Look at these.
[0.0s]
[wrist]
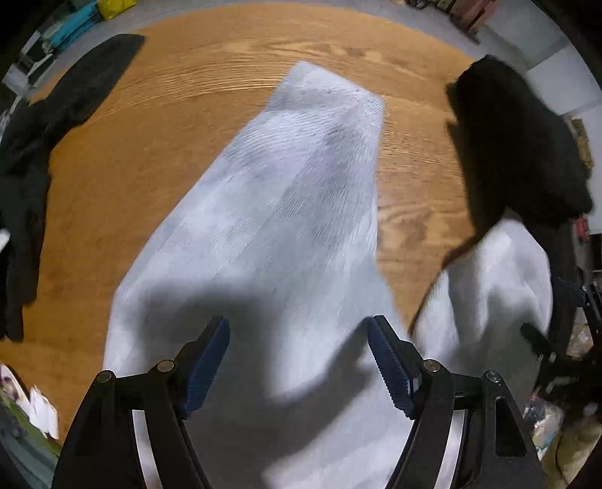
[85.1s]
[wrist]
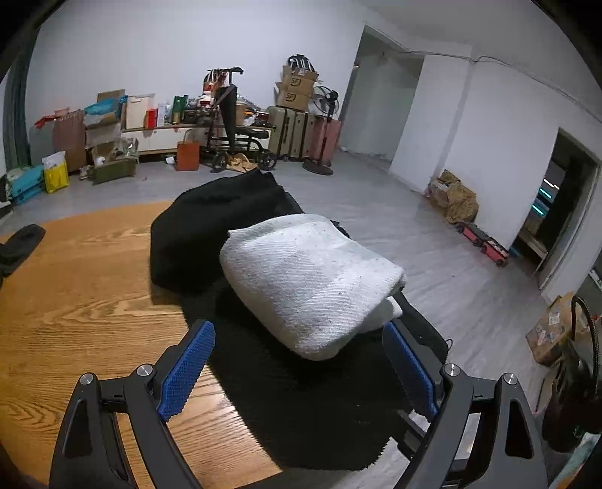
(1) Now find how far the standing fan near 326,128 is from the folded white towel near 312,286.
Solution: 104.5 in.
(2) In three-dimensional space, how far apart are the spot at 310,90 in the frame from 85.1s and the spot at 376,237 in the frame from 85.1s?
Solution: 76.1 in.
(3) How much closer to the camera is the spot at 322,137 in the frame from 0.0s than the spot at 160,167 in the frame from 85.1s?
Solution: 68.5 in.
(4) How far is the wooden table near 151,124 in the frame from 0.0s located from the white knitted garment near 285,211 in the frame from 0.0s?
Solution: 5.0 in.
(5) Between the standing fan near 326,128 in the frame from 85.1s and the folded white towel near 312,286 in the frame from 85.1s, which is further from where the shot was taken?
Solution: The standing fan.
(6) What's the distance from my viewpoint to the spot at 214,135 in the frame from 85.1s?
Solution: 74.2 in.
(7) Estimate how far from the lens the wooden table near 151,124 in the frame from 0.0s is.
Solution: 4.9 in.
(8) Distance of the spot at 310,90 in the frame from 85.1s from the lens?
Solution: 85.5 in.
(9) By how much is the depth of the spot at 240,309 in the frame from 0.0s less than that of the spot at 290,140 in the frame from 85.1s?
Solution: 91.8 in.
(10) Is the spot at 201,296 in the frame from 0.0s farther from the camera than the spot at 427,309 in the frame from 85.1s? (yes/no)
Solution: No.
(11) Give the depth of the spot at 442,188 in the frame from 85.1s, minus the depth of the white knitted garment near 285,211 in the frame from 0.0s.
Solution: 92.3 in.
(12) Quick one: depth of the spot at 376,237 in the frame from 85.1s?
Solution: 62.2 in.
